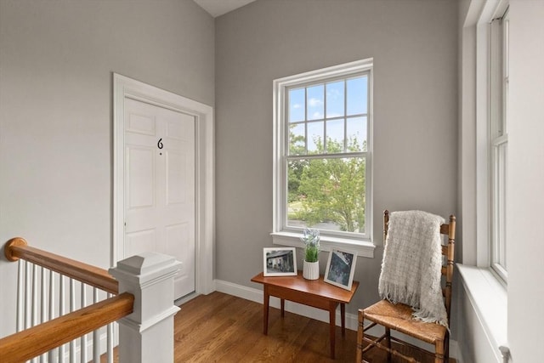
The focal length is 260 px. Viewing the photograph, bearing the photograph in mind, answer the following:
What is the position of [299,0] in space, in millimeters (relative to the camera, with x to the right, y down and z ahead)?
(255, -1670, 2434)

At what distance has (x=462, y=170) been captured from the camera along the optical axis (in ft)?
5.52

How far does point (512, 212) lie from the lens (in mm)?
910

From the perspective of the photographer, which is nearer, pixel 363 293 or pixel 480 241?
pixel 480 241

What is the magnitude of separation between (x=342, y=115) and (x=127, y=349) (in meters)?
2.19

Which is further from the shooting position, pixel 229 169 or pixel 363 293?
pixel 229 169

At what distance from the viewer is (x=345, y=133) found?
7.68ft

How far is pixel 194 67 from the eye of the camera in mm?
2676

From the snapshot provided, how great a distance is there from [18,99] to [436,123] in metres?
2.68

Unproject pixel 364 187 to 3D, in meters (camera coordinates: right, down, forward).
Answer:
(0.79, 0.05, 2.25)

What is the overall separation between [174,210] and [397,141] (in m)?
2.11

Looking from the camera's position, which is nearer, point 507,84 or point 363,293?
point 507,84

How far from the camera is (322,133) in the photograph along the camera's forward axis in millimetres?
2449

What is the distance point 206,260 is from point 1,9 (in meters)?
2.41

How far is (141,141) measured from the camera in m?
2.29

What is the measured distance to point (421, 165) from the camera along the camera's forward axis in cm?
195

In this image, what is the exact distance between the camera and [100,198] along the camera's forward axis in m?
1.92

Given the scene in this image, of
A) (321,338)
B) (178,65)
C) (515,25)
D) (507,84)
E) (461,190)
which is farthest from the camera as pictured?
(178,65)

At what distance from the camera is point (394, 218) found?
1839 mm

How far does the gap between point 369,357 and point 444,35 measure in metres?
2.32

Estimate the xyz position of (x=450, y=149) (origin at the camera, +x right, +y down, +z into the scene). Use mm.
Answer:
(1256, -227, 1852)

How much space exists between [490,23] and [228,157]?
229cm

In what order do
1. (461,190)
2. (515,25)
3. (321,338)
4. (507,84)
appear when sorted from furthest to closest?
(321,338) > (461,190) > (507,84) > (515,25)
